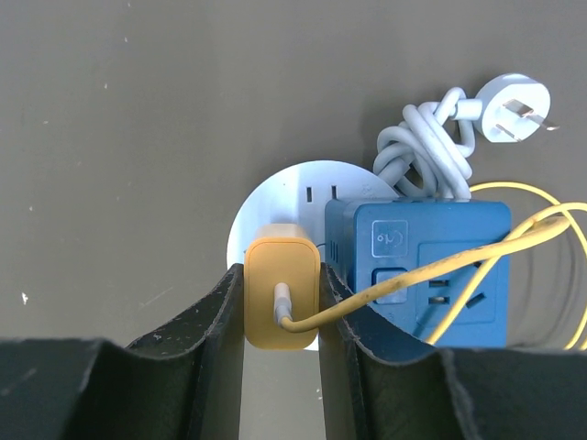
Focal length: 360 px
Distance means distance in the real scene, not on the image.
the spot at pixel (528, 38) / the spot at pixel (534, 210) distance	106mm
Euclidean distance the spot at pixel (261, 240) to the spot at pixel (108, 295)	131mm
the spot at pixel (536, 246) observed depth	227mm
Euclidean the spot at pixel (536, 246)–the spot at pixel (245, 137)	194mm
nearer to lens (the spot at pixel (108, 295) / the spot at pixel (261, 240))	the spot at pixel (261, 240)
